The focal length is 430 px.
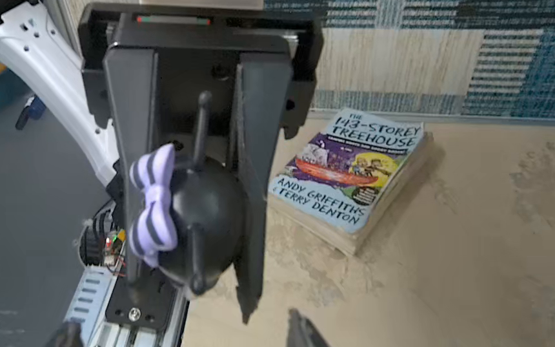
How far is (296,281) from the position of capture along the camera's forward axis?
52.1 centimetres

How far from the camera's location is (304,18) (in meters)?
0.18

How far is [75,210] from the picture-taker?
572 millimetres

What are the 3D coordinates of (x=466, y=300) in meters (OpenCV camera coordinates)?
(0.182, 0.114, 0.517)

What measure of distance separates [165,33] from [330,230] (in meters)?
0.40

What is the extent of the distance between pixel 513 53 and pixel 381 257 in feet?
1.19

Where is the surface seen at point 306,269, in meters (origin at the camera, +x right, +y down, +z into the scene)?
(0.026, 0.097, 0.531)

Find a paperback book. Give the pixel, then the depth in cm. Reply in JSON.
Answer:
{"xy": [353, 171], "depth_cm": 59.0}

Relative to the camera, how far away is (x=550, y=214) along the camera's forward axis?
588mm

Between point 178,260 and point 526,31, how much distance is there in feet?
2.23

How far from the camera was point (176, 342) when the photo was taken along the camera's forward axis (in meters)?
0.48

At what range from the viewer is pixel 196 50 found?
0.16 metres

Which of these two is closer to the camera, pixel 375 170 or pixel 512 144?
pixel 375 170

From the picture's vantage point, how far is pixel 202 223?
5.16 inches

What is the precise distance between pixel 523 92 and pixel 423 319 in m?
0.41

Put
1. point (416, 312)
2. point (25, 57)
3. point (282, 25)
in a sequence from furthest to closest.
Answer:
point (416, 312), point (25, 57), point (282, 25)

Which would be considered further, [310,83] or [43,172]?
[43,172]

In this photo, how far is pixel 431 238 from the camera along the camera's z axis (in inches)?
22.16
